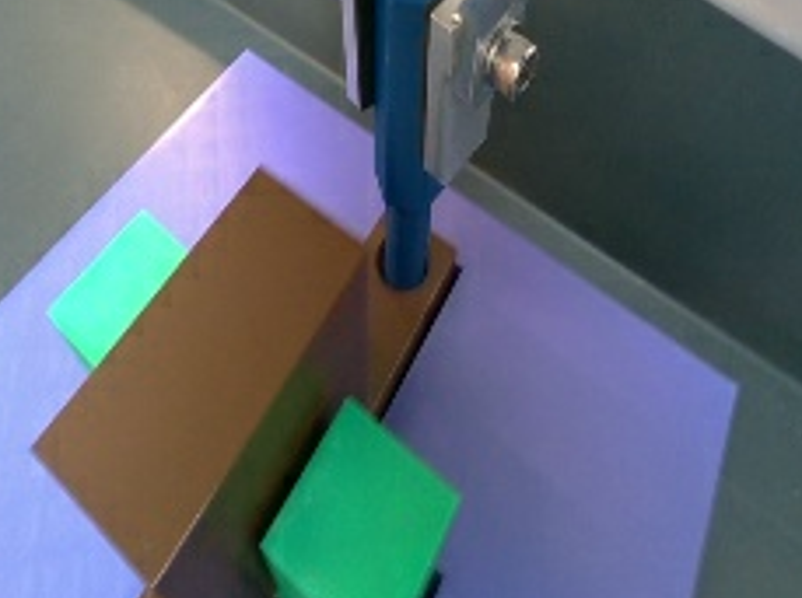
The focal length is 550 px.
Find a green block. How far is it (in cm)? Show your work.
Position in the image: (355, 550)
Endpoints: (289, 501), (428, 583)
Apparent size = √((428 − 289)² + (583 − 501)²) = 161 px
Real size ≈ 3.1 cm
Distance from the camera = focal length × real size / apparent size = 550 × 3.1 / 161 = 10.6 cm
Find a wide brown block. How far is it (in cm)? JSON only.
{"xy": [187, 442], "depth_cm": 9.3}
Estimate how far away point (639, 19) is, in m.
0.23
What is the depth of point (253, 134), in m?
0.23
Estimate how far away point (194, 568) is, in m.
0.09
